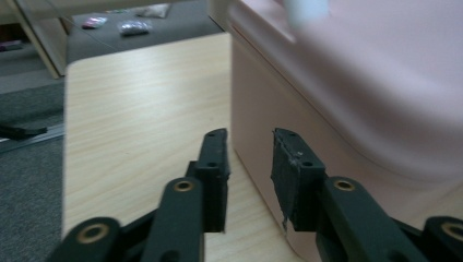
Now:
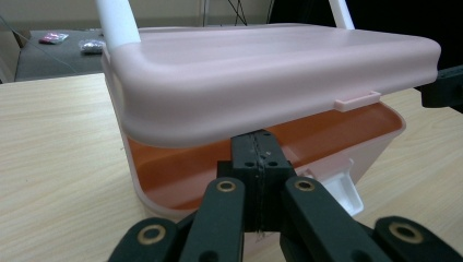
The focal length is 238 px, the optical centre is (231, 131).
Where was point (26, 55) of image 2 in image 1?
[73, 41]
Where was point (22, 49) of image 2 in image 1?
[68, 36]
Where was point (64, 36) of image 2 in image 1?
[103, 20]
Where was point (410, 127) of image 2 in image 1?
out of view
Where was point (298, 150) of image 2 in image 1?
hidden
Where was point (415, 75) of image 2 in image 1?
out of view
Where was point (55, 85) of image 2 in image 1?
[127, 58]
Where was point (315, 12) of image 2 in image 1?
out of view
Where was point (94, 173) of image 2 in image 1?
[190, 144]
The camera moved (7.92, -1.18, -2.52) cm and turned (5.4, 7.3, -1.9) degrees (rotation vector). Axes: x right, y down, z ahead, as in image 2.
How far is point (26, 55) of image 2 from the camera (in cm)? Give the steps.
Same point in image 1: (73, 41)
Lens distortion: small
With the camera's turn undone = (73, 41) rotated by (-5.4, -7.3, 1.9) degrees = (35, 52)
Parallax in x = 35 - 26 = 9 px, too small to triangulate
Depth ~ 162.0 cm
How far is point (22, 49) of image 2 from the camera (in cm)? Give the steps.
Same point in image 1: (68, 36)
Lens distortion: small
With the camera's turn undone = (68, 36) rotated by (-5.4, -7.3, 1.9) degrees = (29, 47)
Parallax in x = 29 - 22 = 7 px, too small to triangulate
Depth ~ 166.6 cm
